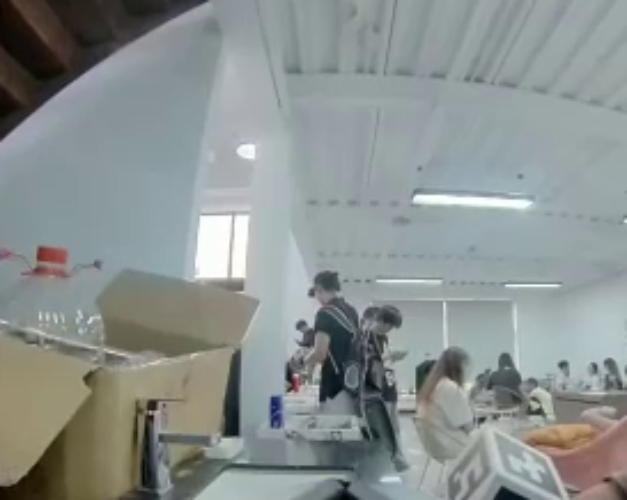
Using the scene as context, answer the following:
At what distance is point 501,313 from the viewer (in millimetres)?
4348

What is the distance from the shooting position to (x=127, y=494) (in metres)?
0.479

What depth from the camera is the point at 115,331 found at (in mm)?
1041

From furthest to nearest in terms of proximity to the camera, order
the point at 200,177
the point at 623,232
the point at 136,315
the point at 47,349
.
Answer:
1. the point at 623,232
2. the point at 200,177
3. the point at 136,315
4. the point at 47,349

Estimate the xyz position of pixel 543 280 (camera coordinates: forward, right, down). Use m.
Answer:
(3.982, 2.985, 0.315)

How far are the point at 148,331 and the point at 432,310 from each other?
4.018 meters

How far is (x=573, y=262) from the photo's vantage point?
3964 mm

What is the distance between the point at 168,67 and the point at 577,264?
4932 millimetres

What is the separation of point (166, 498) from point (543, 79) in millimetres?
2882

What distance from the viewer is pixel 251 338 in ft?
6.751

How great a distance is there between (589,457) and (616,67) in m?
2.410

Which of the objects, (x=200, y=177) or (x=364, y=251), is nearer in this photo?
(x=200, y=177)

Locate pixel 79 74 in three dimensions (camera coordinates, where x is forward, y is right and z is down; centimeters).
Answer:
(149.3, -113.3, -89.3)

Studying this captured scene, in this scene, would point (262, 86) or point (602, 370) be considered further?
point (602, 370)

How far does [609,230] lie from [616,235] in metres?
0.141

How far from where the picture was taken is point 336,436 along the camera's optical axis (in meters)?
1.393

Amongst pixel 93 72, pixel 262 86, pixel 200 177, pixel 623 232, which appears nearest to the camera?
pixel 200 177

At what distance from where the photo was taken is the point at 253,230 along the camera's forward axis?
7.466 ft

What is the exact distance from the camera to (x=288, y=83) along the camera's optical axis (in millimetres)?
2288

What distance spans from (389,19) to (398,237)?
8.728 feet

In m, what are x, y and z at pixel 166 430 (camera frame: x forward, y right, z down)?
(0.552, -0.275, 0.319)

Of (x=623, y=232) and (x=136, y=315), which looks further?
(x=623, y=232)

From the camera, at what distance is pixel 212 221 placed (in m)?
4.495
